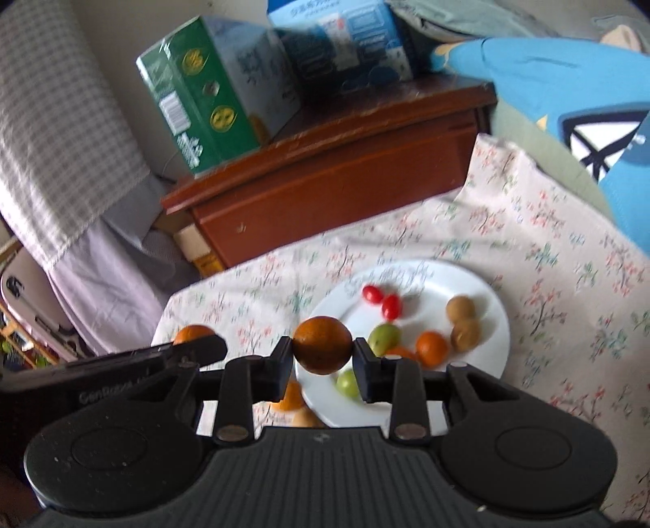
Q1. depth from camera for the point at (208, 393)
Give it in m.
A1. approx. 0.084 m

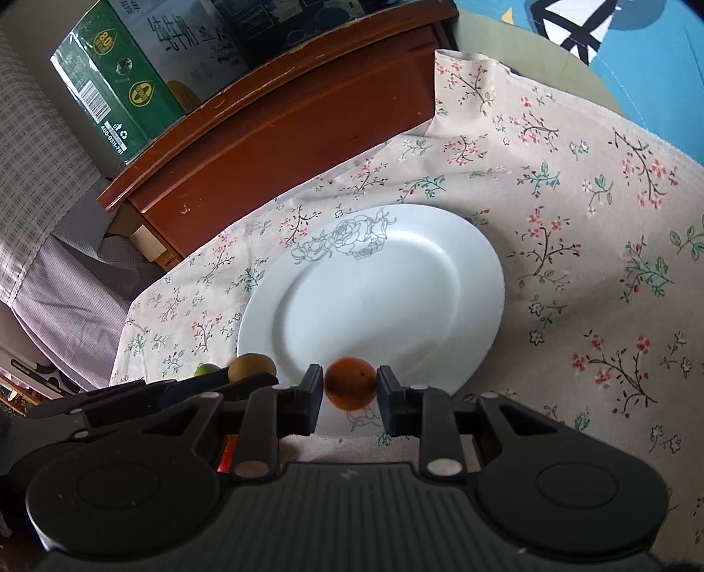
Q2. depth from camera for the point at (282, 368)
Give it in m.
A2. approx. 0.232 m

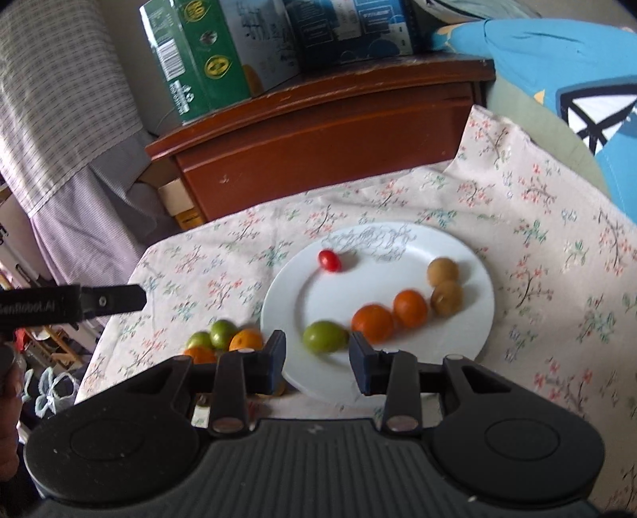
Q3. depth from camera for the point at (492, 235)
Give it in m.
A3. approx. 0.274 m

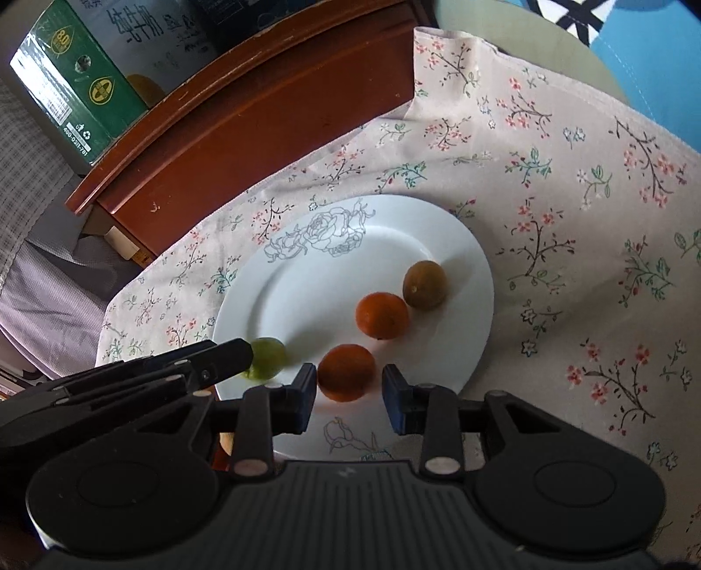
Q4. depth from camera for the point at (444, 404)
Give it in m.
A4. approx. 0.084 m

